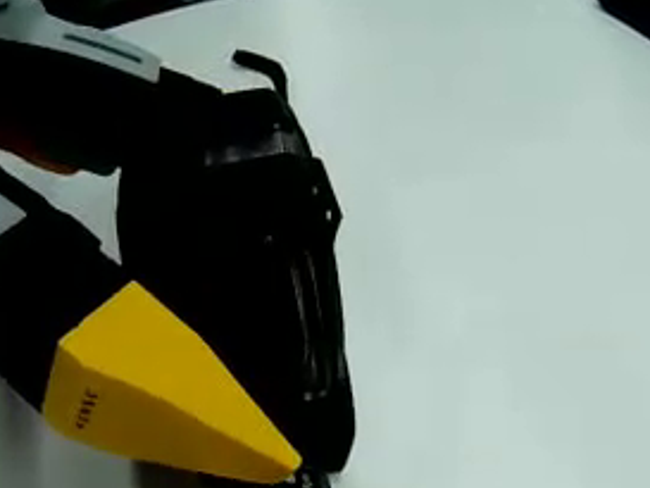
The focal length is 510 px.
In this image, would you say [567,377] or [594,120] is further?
[594,120]

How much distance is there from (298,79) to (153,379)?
248 millimetres

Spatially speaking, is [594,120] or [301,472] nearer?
[301,472]

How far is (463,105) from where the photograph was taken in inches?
10.55

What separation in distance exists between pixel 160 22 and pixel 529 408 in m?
0.44

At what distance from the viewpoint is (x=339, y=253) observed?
196mm

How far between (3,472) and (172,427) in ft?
0.35

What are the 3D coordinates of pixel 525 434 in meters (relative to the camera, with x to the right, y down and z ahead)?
(0.062, 0.056, 0.138)

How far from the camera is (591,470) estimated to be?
127 millimetres

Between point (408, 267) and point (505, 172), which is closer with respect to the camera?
point (408, 267)

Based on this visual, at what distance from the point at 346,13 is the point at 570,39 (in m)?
0.18

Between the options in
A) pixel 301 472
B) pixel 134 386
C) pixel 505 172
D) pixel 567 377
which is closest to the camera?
pixel 134 386

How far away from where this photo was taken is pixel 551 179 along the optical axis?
0.722 feet

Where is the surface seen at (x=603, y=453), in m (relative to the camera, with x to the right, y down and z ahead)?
(0.087, 0.061, 0.129)

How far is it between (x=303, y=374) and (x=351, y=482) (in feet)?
0.15

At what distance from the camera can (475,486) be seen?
5.08 inches

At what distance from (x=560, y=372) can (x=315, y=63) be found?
243 mm

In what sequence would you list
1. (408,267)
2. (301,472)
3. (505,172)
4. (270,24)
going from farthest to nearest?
(270,24)
(505,172)
(408,267)
(301,472)

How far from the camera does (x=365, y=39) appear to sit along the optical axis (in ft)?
1.10

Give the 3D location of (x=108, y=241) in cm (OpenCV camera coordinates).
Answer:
(-10.1, -0.4, 22.1)

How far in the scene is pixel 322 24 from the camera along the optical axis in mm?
361

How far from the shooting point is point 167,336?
0.310 feet

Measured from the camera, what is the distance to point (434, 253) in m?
0.19
